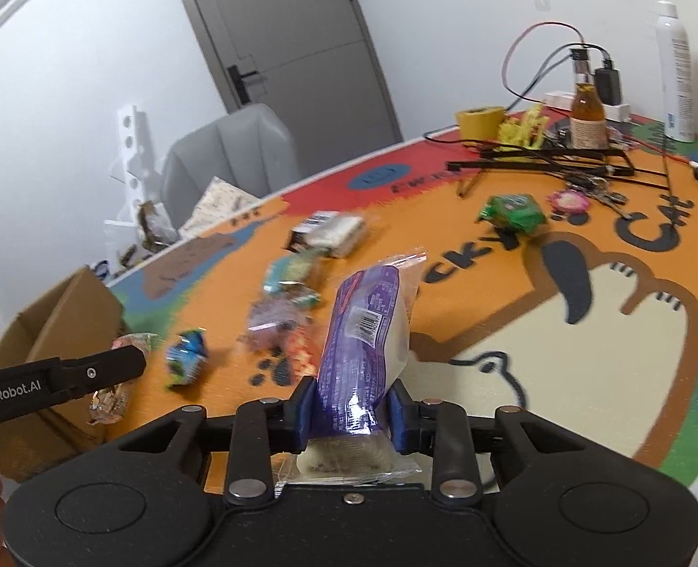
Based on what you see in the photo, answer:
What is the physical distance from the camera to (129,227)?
162.2cm

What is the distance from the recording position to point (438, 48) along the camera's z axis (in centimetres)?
114.1

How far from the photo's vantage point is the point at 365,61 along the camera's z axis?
68.90 inches

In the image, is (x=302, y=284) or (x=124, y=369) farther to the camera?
(x=302, y=284)

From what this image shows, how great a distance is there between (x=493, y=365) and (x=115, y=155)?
7.062ft

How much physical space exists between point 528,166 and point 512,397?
0.307 m

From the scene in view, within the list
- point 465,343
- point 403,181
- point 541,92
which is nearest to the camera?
point 465,343

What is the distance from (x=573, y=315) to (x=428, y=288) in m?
0.111

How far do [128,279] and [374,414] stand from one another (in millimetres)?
586

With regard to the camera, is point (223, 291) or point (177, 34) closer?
point (223, 291)

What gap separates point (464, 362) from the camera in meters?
0.204

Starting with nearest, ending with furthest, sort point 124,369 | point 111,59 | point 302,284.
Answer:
point 124,369
point 302,284
point 111,59

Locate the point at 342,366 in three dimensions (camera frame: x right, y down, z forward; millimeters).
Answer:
(-3, 31, 132)

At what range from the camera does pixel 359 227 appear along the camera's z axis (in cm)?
35.3

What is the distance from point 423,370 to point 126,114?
2.048m

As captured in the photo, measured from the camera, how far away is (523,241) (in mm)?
278

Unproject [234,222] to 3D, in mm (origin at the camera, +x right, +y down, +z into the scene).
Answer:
(-187, -100, 562)

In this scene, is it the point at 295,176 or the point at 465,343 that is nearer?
the point at 465,343

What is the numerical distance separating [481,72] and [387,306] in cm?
117.4

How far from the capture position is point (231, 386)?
252mm

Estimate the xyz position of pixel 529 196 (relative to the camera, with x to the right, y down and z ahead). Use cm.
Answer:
(15.0, -7.4, 26.9)

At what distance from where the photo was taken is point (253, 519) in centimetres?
4.8

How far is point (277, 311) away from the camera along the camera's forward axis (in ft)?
0.884
